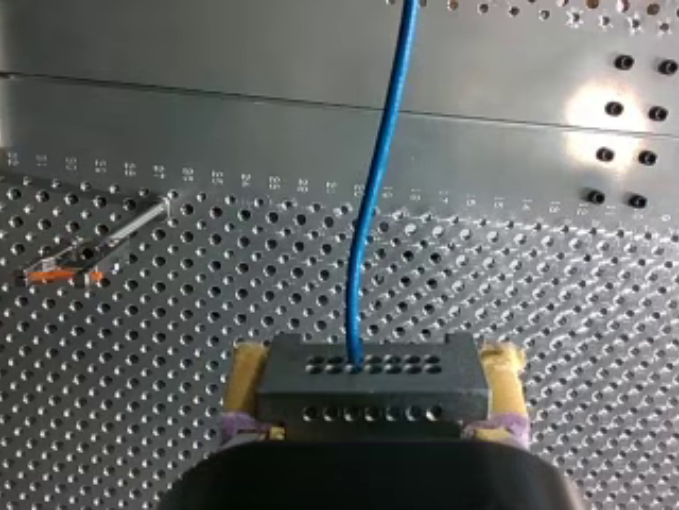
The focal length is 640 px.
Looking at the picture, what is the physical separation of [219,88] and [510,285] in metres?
0.249

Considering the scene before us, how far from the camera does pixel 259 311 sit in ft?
1.571

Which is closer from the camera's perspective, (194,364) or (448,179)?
(448,179)

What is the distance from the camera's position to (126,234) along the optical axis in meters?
0.389

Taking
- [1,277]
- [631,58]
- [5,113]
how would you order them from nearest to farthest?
[631,58] → [5,113] → [1,277]

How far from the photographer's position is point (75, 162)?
1.483 feet

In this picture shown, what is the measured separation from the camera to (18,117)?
44.5 cm

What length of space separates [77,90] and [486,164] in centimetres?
28.1

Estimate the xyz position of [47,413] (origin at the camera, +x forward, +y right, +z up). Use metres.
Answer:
(0.507, -0.227, -0.123)

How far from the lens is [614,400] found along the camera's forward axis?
491 mm

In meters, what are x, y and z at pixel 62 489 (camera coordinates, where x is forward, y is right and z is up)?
(0.529, -0.226, -0.192)

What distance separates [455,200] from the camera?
451mm

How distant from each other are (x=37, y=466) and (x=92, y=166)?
9.95 inches

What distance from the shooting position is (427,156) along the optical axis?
1.453 feet

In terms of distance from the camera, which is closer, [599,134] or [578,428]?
[599,134]

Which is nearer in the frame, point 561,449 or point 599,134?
point 599,134

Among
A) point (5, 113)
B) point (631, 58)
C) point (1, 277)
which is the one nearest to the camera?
point (631, 58)

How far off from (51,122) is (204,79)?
108 mm

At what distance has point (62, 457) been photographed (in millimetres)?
518

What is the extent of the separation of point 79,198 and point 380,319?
0.758 feet

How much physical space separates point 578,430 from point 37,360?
424 mm

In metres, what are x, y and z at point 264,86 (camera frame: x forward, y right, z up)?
(0.434, -0.050, 0.113)

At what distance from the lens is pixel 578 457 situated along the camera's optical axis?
507mm
